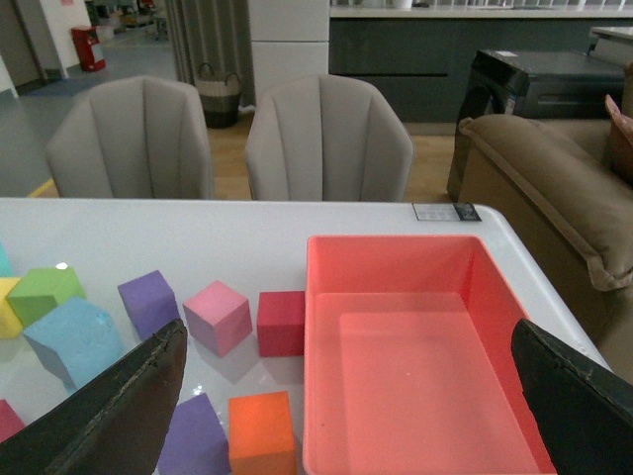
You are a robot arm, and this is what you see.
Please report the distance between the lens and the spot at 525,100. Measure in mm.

About 1653 mm

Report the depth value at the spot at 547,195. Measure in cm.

About 111.0 cm

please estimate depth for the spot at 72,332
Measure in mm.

About 431 mm

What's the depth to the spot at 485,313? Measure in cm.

About 53.7 cm

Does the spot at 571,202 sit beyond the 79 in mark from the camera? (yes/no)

No

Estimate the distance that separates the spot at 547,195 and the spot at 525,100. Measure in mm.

About 753 mm

